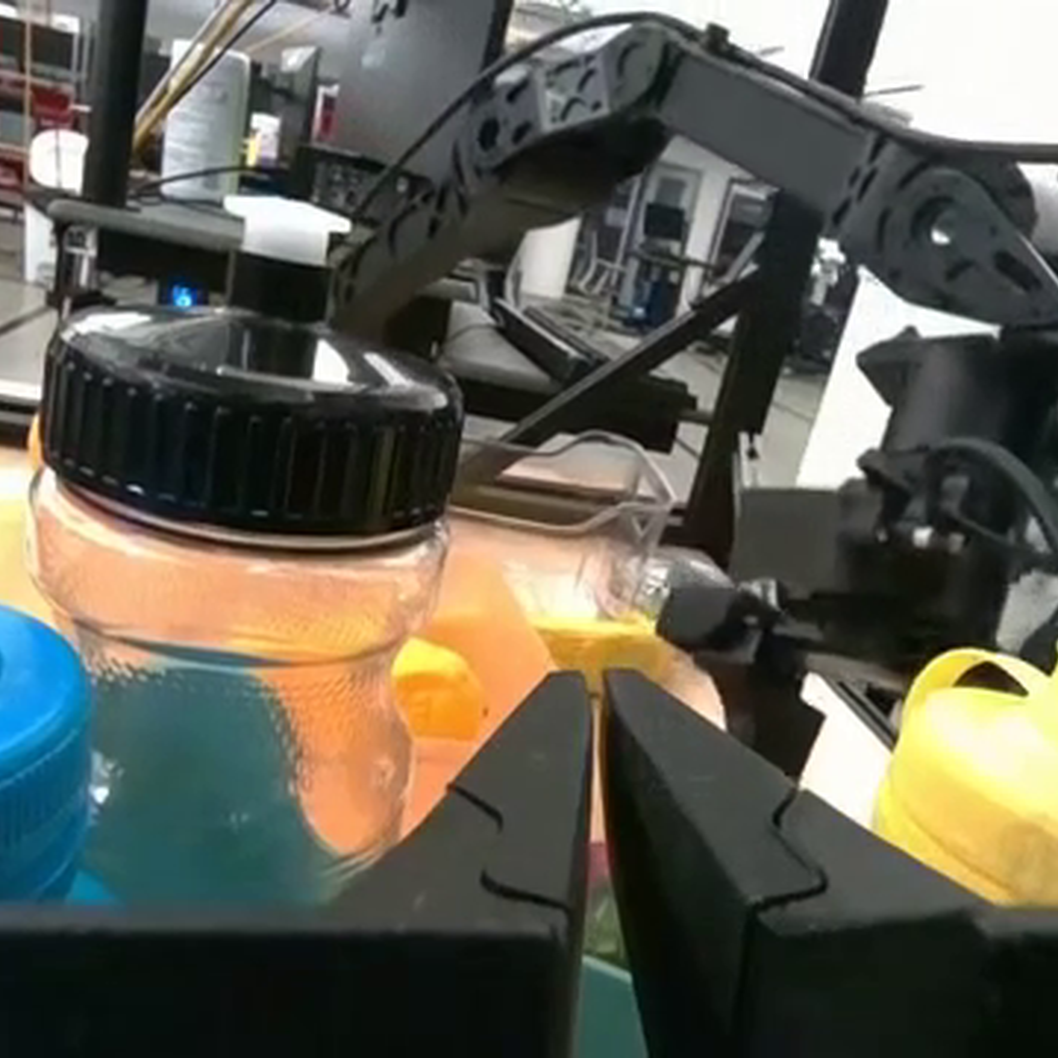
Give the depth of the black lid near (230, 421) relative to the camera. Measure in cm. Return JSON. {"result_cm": 13.1}
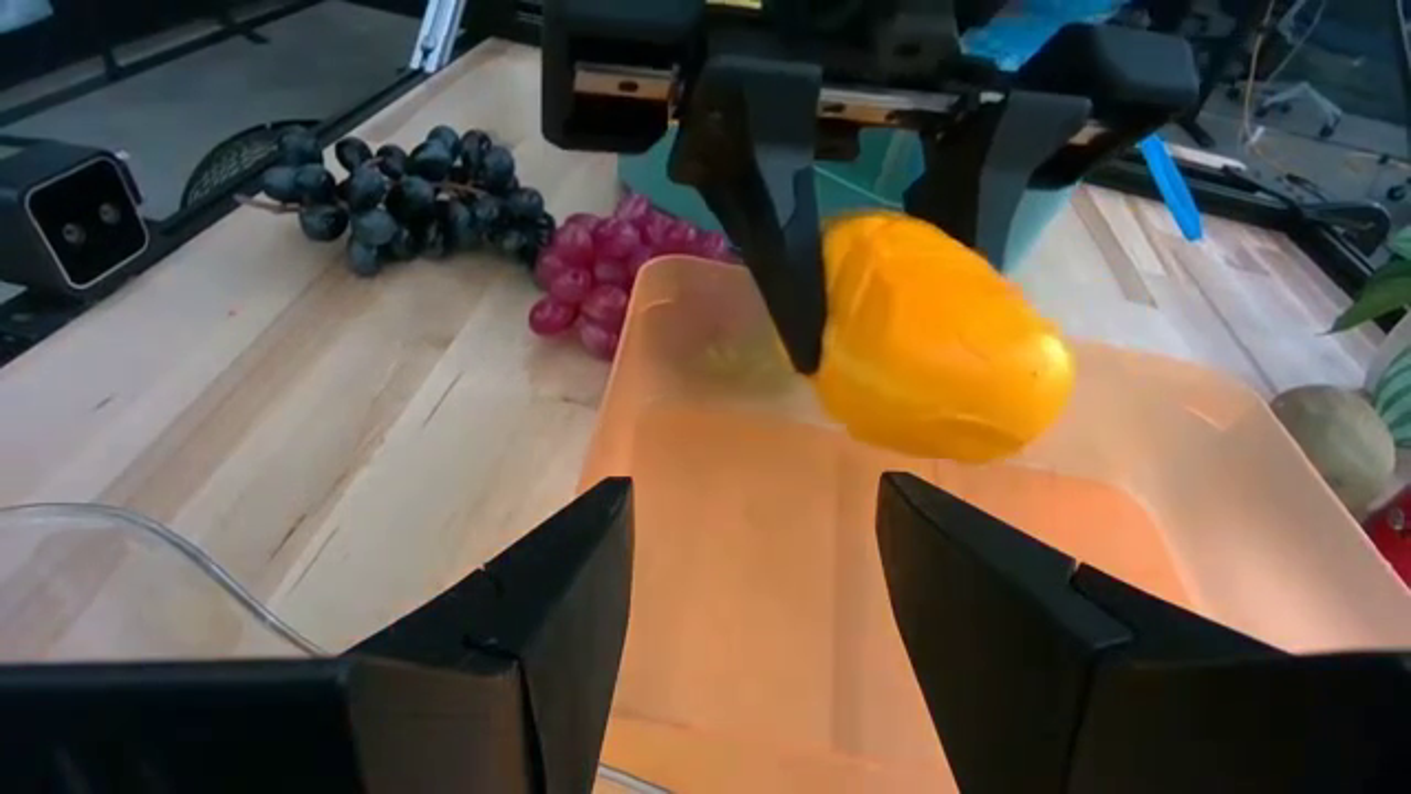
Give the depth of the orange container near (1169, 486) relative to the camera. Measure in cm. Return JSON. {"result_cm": 31.6}
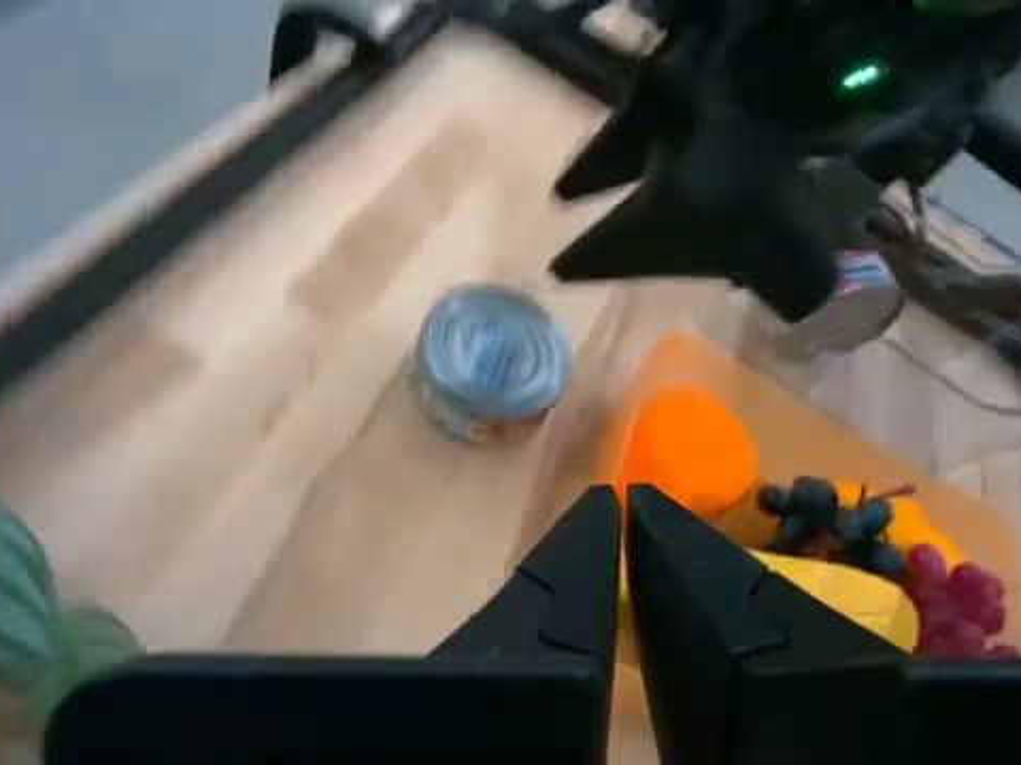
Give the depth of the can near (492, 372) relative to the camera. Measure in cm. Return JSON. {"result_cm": 35.6}
